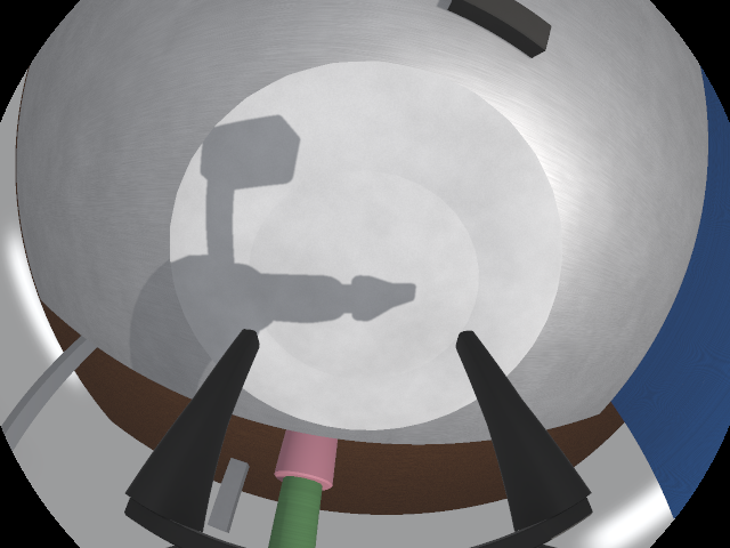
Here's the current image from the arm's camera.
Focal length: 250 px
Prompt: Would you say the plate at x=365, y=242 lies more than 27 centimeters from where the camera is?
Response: no

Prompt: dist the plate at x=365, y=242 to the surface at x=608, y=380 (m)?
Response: 0.394 meters

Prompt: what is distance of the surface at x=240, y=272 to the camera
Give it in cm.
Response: 14.1 centimeters

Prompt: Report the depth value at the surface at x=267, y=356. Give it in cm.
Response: 16.6 centimeters

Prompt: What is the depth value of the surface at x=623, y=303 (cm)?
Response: 15.0 centimeters

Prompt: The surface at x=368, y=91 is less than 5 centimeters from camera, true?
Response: no

